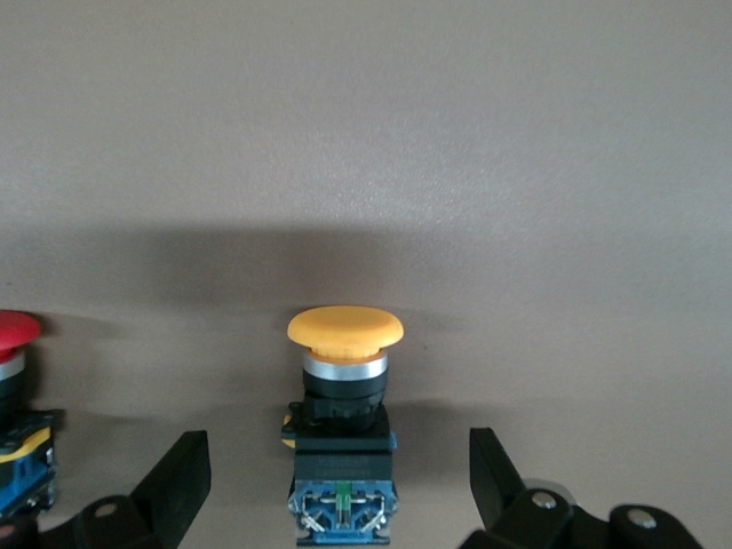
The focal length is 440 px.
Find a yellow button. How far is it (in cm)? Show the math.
Location: (339, 332)
Opposite edges: (287, 333), (403, 333)
Span in the image = 403 - 287 = 116 px
Actual span ≈ 4.1 cm
Depth = focal length · actual span / span in the image = 440 · 4.1 / 116 = 15.6 cm
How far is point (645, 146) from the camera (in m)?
0.172
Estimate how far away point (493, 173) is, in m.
0.170
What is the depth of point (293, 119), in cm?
16.2
